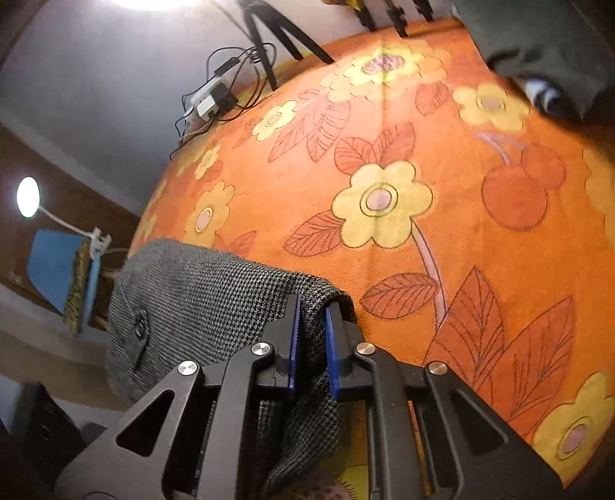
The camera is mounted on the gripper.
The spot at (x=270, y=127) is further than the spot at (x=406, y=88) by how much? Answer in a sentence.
The distance from the camera to the spot at (x=270, y=127) exceeds that to the spot at (x=406, y=88) by 9.4 cm.
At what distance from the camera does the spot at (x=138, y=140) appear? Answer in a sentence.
The camera sees the spot at (x=138, y=140) at a depth of 71.9 cm.
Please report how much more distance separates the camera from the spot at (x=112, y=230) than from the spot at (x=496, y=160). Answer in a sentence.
Along the optical axis, the spot at (x=112, y=230) is offset behind the spot at (x=496, y=160) by 109.3 cm.
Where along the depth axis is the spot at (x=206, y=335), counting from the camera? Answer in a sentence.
From where the picture was taken, the spot at (x=206, y=335) is about 12.4 cm away.
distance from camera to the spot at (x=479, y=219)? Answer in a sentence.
The spot at (x=479, y=219) has a depth from the camera of 10.7 cm.
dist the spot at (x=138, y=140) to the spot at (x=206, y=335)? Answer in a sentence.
Measured point to point, the spot at (x=138, y=140) and the spot at (x=206, y=335) are 99.5 cm apart.
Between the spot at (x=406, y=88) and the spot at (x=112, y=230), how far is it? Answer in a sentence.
The straight-line distance between the spot at (x=112, y=230) and the spot at (x=406, y=88) is 177.0 cm.
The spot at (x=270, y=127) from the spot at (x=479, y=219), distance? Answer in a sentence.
In the real scene, the spot at (x=270, y=127) and the spot at (x=479, y=219) are separated by 25.5 cm, point to point.
